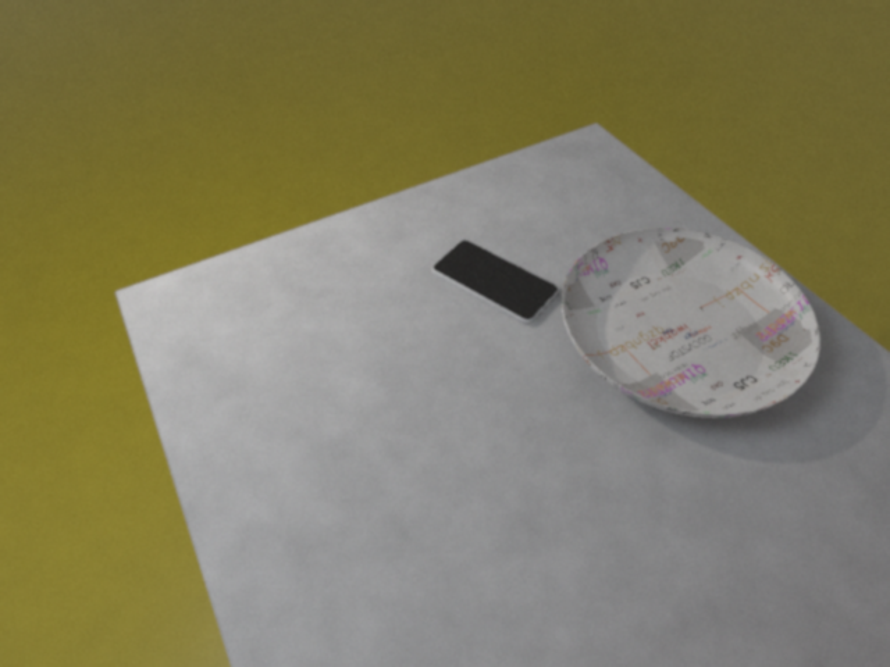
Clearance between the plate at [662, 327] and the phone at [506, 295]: 2.2 centimetres
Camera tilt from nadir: 40°
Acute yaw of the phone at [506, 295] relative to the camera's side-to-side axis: 38°
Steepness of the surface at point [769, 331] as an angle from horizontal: 23°
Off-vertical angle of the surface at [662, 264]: 66°
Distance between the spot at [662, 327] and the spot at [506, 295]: 18.6 centimetres
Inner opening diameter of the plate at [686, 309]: 27.7 centimetres
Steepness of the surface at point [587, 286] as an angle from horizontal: 29°
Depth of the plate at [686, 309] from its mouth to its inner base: 3.6 centimetres
